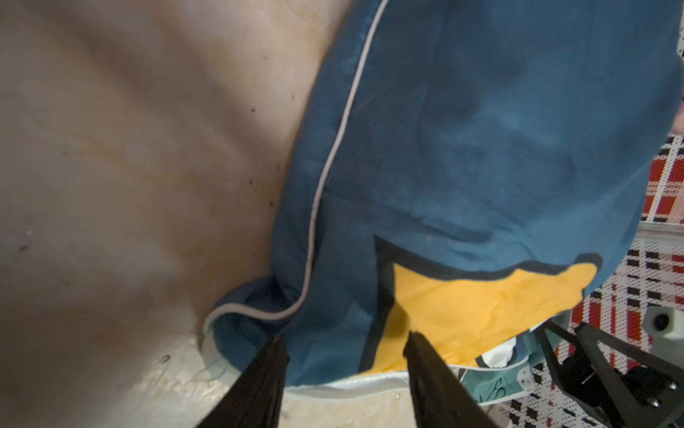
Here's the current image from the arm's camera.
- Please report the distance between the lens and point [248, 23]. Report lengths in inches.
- 4.3 in
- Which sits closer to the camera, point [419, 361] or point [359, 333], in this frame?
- point [419, 361]
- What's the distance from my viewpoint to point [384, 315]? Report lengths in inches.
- 3.9 in
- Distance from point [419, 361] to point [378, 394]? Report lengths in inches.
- 7.0 in
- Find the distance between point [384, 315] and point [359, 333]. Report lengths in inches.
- 0.5 in
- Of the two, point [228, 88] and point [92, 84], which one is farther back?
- point [228, 88]
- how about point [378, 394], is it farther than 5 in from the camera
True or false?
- true
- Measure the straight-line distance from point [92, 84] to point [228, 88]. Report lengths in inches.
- 1.7 in
